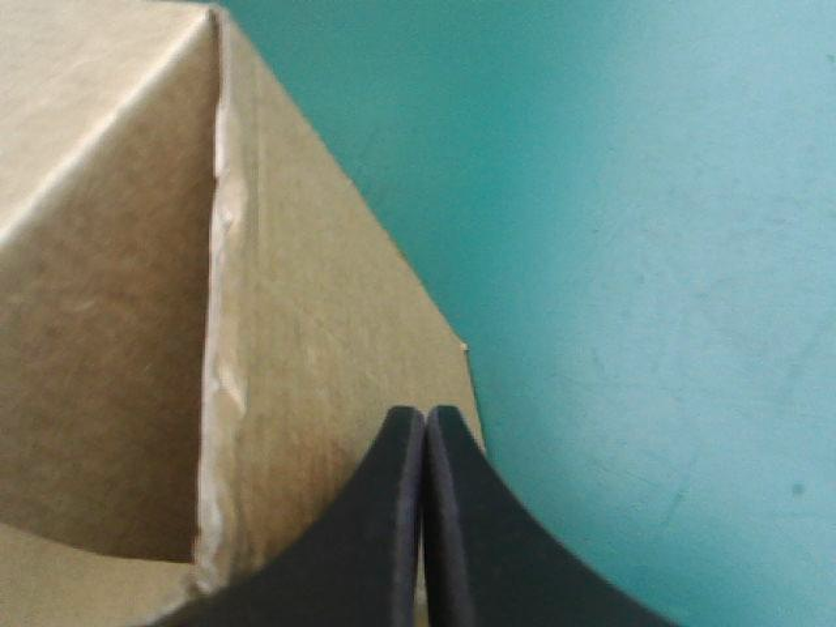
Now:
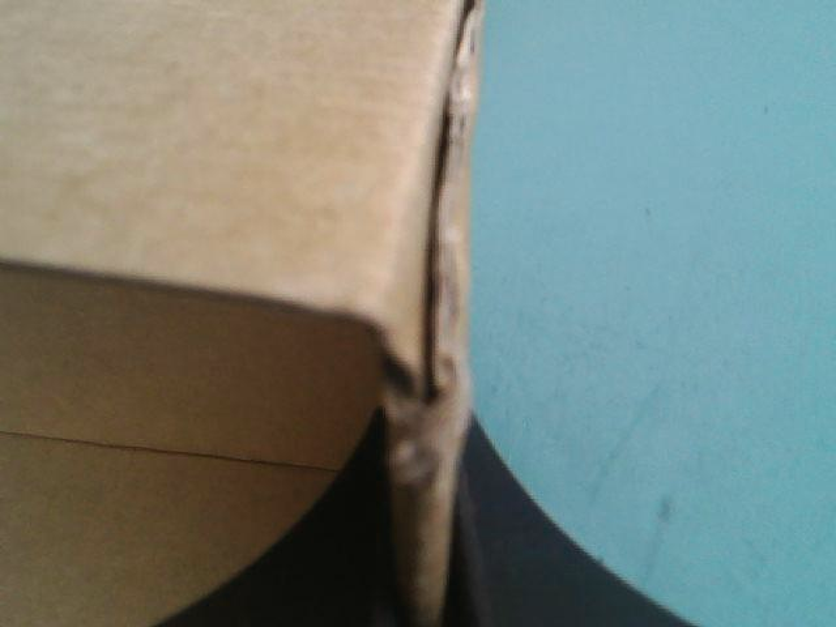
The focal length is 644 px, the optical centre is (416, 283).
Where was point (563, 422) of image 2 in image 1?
[732, 312]
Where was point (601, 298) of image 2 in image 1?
[779, 165]
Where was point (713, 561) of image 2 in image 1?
out of view
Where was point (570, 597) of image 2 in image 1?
on the gripper
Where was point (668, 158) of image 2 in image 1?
out of view
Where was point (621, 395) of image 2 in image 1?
[812, 276]
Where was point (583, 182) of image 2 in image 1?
[748, 41]
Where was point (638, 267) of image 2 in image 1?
[829, 124]
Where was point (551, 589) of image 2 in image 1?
on the gripper
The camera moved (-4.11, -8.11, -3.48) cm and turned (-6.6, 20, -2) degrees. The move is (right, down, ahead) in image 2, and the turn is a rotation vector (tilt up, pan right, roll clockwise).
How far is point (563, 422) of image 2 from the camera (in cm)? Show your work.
In image 1: (732, 312)
Lens distortion: small
Corrected for the turn = (732, 312) rotated by (6.6, -20, 2) degrees = (485, 244)
Shift in y = 244 - 422 = -178 px
Pixels from centre = 244 - 283 = -39 px
Depth = (focal length × move down - pixels from centre × move ahead) / shift = (644 × (-8.11) - (-39) × (-3.48)) / (-178) = (-5222.84 - 135.72) / (-178) = -5358.56 / (-178) = 30.1 cm
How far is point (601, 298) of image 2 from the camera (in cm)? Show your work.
In image 1: (779, 165)
Lens distortion: small
Corrected for the turn = (779, 165) rotated by (6.6, -20, 2) degrees = (532, 113)
Shift in y = 113 - 298 = -185 px
Pixels from centre = 113 - 283 = -170 px
Depth = (focal length × move down - pixels from centre × move ahead) / shift = (644 × (-8.11) - (-170) × (-3.48)) / (-185) = (-5222.84 - 591.6) / (-185) = -5814.44 / (-185) = 31.4 cm
